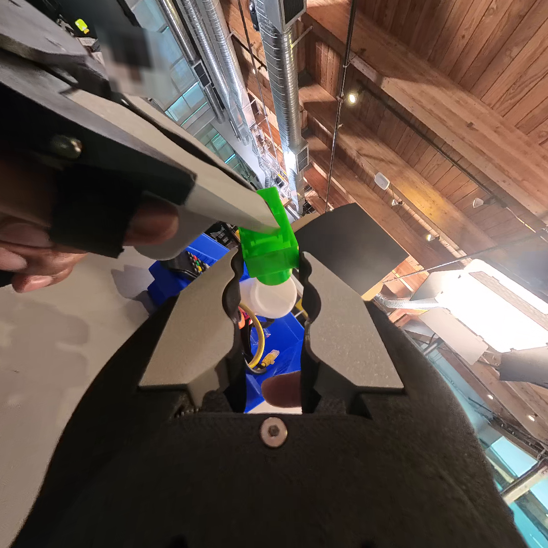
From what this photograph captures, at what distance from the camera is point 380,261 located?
0.739 meters

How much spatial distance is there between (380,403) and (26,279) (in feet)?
0.562

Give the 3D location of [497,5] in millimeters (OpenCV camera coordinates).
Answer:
(1629, -1953, 1673)

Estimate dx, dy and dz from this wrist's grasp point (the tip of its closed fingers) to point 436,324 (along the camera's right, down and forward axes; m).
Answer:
(0.495, 0.170, 0.545)

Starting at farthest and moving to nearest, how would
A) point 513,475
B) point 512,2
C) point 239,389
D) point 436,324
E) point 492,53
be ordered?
point 513,475 > point 492,53 > point 512,2 > point 436,324 > point 239,389

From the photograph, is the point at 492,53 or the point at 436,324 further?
the point at 492,53

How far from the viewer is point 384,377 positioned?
6.6 centimetres

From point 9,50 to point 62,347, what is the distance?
166 mm

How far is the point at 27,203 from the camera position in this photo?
0.080 meters

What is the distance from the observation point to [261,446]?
0.158 feet

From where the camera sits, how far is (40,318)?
0.531ft

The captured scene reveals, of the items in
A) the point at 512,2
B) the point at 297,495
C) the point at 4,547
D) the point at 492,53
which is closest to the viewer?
the point at 297,495

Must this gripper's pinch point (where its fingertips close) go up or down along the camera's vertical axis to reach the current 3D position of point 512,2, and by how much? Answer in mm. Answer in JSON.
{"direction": "up", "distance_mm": 1888}

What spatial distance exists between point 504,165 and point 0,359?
309.1 centimetres

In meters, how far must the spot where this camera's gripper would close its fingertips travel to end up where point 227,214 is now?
0.050

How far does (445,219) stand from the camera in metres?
3.237

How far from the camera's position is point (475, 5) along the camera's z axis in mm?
1759

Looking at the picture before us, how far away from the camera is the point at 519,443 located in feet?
15.485

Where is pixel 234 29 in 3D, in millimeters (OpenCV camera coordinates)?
(-716, -4468, 4197)

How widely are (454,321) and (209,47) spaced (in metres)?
6.472

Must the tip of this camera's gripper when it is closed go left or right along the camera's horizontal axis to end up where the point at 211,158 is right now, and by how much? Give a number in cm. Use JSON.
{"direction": "left", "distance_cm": 3.3}

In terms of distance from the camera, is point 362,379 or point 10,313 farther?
point 10,313

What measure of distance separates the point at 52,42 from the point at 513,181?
3.018 meters

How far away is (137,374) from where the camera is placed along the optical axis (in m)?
0.065

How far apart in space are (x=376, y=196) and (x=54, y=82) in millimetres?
5281

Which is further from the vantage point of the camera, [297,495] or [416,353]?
[416,353]

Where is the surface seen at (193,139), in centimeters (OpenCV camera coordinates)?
(-4.5, -7.5, 12.8)
